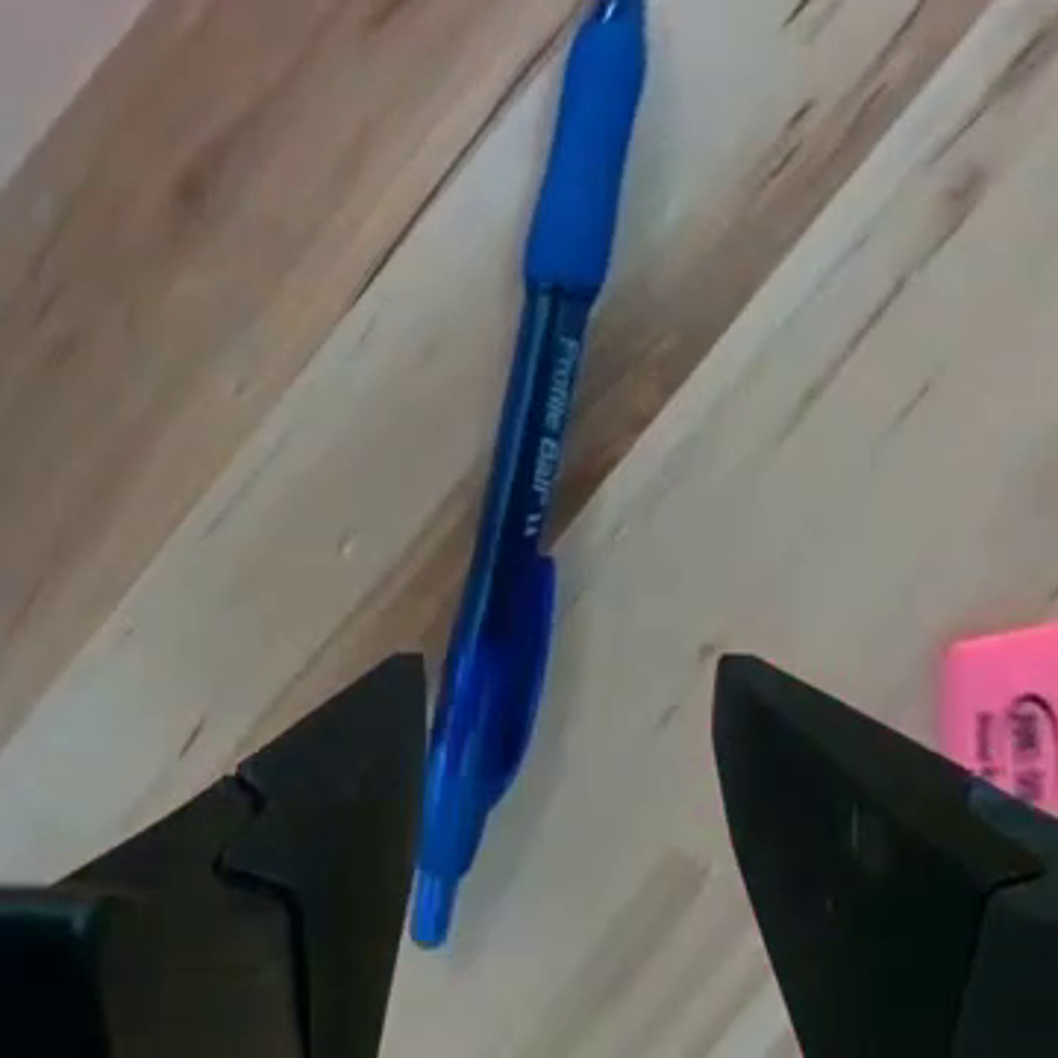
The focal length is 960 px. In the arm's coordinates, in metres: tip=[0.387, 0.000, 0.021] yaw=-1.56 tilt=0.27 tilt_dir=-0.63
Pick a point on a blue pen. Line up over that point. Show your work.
Blue pen: at (504, 621)
Going straight down, the gripper lands at: (535, 641)
Offset right in the picture ≈ -0.005 m
Offset up in the picture ≈ 0.003 m
Picture right, in the arm's axes = (cos(yaw), sin(yaw)) = (cos(-1.56), sin(-1.56)) = (0.011, -1.000)
Picture up, in the arm's axes = (-sin(yaw), cos(yaw)) = (1.000, 0.011)
Move = offset right × picture right + offset up × picture up = -0.005 × (0.011, -1.000) + 0.003 × (1.000, 0.011) = (0.003, 0.005) m
Target = tip + move = (0.387, 0.000) + (0.003, 0.005) = (0.390, 0.005) m
Distance to move = √(0.003² + 0.005²) = 0.006 m
Lined up already (within 0.02 m)? 0.006 < 0.02, so yes
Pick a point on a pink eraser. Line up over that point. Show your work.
Pink eraser: at (1006, 680)
Going straight down, the gripper lands at: (535, 641)
Offset right in the picture ≈ 0.080 m
Offset up in the picture ≈ -0.010 m
Picture right, in the arm's axes = (cos(yaw), sin(yaw)) = (cos(-1.56), sin(-1.56)) = (0.011, -1.000)
Picture up, in the arm's axes = (-sin(yaw), cos(yaw)) = (1.000, 0.011)
Move = offset right × picture right + offset up × picture up = 0.080 × (0.011, -1.000) + (-0.010) × (1.000, 0.011) = (-0.009, -0.080) m
Target = tip + move = (0.387, 0.000) + (-0.009, -0.080) = (0.378, -0.080) m
Distance to move = √((-0.009)² + (-0.080)²) = 0.081 m
Lined up already (within 0.02 m)? 0.081 ≥ 0.02, so no
